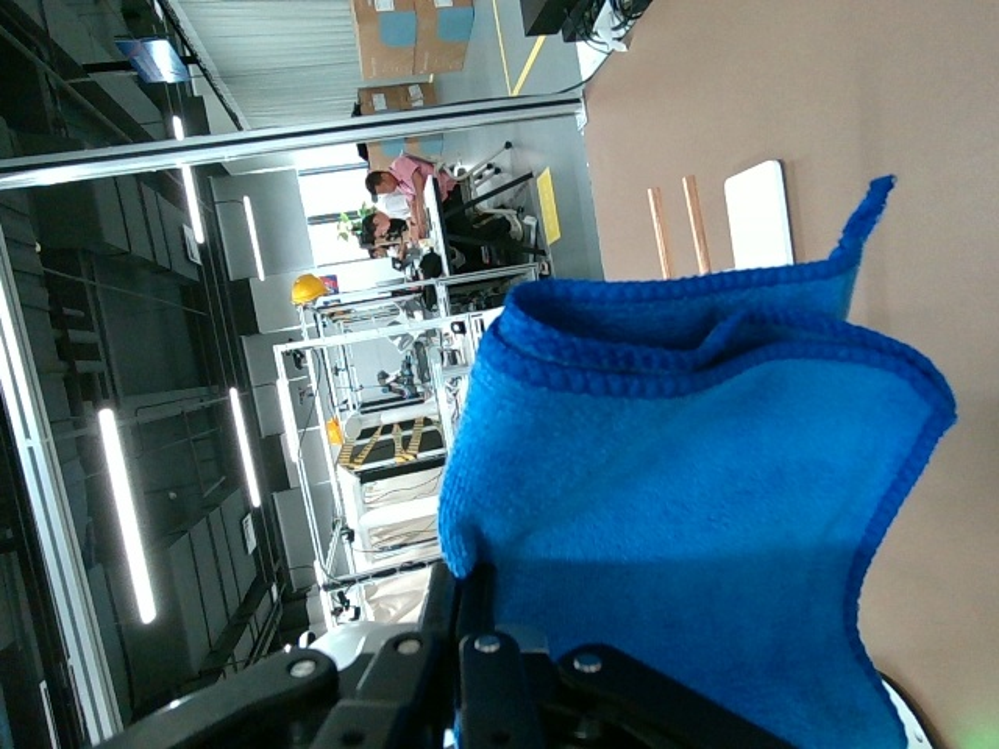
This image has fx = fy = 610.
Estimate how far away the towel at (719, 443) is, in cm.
15.2
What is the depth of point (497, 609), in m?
0.150
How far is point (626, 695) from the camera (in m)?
0.100
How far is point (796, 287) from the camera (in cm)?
14.1
